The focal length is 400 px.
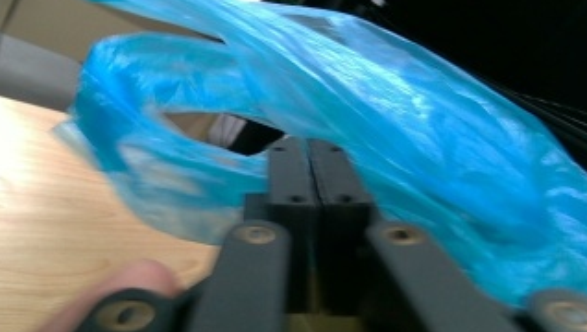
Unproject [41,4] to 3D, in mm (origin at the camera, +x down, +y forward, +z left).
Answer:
(-561, 1305, 875)

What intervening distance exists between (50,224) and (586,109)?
1.27 meters

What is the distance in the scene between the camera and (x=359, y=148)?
0.15 metres

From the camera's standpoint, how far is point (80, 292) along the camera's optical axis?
0.936 feet

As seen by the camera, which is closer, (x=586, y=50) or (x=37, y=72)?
(x=586, y=50)

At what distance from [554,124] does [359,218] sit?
1.21 m

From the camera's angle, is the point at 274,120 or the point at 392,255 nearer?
the point at 392,255

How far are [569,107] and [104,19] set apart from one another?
1556mm

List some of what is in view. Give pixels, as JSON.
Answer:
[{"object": "film", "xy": [429, 141]}]

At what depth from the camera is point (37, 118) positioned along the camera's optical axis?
1.411 feet

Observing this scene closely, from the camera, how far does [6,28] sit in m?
1.28

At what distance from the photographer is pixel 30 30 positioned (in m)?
1.33

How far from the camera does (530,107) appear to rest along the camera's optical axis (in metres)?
1.12

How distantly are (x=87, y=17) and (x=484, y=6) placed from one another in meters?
1.39

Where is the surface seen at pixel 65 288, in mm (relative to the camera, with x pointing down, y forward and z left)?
(88, 280, 164)

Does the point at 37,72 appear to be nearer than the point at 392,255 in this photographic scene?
No

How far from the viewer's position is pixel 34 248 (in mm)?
291

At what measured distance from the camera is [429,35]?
1.41 metres
